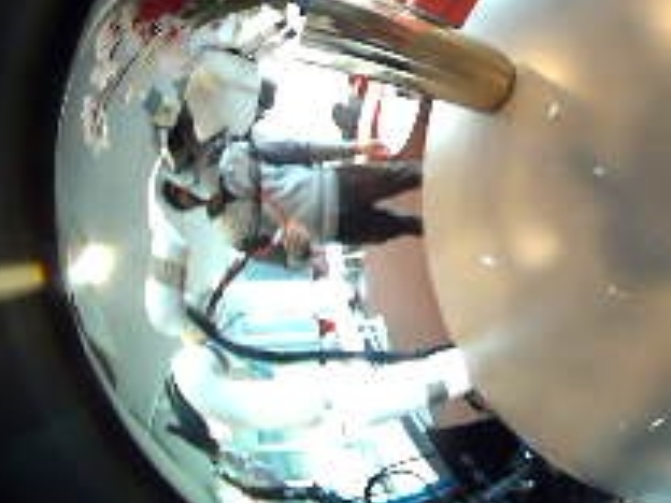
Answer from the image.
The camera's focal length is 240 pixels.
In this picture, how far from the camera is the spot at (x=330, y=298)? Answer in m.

5.309

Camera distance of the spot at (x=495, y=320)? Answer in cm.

30.6

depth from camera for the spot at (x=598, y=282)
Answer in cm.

13.6

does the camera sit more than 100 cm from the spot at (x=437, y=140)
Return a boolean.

False

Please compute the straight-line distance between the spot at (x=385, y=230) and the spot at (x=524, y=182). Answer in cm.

97.3

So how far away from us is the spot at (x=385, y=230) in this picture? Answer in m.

1.189

